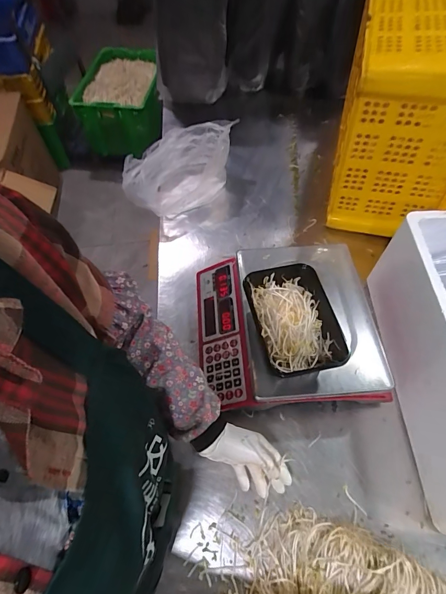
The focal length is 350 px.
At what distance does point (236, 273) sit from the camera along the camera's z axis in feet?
2.26

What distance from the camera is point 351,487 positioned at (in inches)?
21.97

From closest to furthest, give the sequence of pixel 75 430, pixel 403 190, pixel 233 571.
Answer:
pixel 75 430 → pixel 233 571 → pixel 403 190

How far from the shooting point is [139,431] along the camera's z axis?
34.2 centimetres

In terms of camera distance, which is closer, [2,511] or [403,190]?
[2,511]

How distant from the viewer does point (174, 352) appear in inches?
19.00

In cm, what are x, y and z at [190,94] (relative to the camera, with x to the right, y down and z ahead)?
(-10.2, -63.5, 109.3)

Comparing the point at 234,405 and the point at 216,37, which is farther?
the point at 216,37

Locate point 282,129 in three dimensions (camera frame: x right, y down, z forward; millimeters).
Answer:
(181, -512, 1068)

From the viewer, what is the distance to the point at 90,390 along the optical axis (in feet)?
0.95

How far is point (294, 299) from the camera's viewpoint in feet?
1.81

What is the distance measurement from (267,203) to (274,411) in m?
0.52

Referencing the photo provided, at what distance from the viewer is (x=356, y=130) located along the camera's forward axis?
646mm

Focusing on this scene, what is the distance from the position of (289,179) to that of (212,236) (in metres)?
0.29

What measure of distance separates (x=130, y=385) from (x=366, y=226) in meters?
0.69

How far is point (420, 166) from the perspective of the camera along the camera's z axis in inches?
26.59

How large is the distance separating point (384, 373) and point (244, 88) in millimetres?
1032

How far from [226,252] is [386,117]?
40.7 centimetres

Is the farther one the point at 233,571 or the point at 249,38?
the point at 249,38

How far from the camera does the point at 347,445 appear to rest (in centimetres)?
59.4

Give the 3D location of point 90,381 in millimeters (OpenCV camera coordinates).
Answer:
(-113, 72, 292)

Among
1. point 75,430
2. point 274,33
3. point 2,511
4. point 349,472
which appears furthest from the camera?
point 274,33

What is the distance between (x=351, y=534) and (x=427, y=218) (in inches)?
20.36
